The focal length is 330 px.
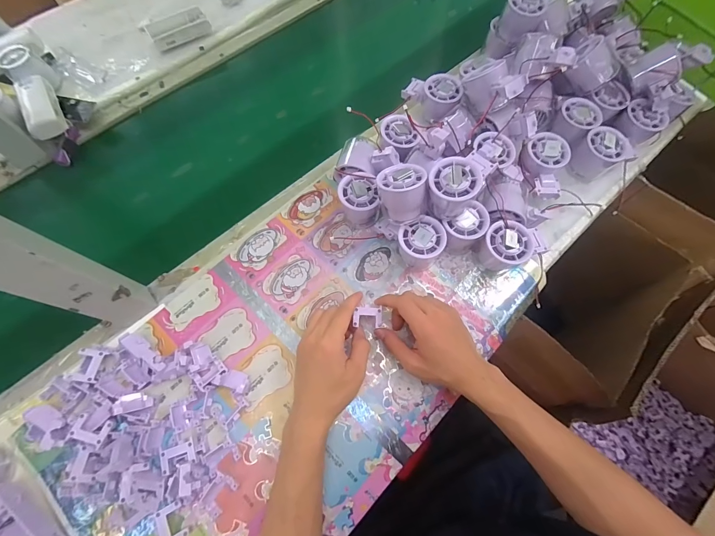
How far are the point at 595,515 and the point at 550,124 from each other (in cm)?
50.1

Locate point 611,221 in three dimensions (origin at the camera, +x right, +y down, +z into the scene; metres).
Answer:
(0.542, -0.099, 0.698)

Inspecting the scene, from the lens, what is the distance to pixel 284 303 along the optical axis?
16.72 inches

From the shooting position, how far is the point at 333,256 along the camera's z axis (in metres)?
0.450

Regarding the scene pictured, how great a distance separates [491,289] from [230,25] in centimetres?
65.5

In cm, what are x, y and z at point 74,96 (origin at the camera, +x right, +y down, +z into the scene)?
(-48.2, -29.2, 55.6)

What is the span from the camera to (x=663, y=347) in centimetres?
56.6

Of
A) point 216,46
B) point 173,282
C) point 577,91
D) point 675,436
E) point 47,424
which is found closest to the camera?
point 47,424

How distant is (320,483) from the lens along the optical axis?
1.085 feet

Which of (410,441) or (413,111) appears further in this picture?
(413,111)

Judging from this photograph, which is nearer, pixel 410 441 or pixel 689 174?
pixel 410 441

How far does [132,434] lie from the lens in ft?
1.192

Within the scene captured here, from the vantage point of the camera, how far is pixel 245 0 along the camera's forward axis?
0.638 metres

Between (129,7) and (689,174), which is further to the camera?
(689,174)

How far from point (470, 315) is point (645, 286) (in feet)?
1.715

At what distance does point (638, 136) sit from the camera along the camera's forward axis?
48.8 cm

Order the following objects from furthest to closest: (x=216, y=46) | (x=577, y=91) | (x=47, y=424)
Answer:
(x=216, y=46) → (x=577, y=91) → (x=47, y=424)

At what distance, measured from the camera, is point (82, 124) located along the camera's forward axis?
0.529m

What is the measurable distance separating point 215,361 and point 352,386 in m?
0.168

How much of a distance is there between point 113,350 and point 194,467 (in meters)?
0.165

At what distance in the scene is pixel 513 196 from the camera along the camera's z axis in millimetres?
442

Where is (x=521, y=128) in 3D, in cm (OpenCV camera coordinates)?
(22.9, -19.6, 45.7)

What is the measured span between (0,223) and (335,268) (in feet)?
1.021
